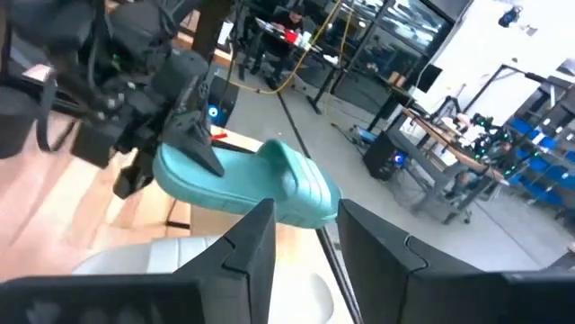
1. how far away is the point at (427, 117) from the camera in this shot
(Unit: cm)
376.5 centimeters
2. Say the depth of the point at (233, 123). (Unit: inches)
118.5 inches
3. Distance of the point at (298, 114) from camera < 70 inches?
Nope
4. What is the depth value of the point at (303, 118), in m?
4.196 meters
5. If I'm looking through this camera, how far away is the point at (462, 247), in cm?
316.0 centimeters
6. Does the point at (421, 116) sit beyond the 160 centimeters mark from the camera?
Yep
